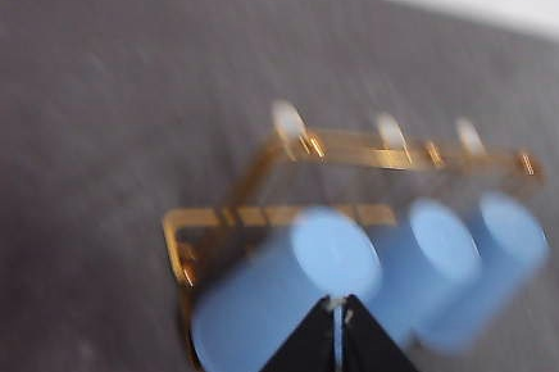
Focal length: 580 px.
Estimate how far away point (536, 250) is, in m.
0.412
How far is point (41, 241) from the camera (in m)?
0.401
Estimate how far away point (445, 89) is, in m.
0.787
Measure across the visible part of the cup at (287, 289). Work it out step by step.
Physical size: about 12.7 cm
Edges: (197, 353), (365, 234)
Apparent size = sqrt((365 - 197)^2 + (353 - 234)^2) = 206 px
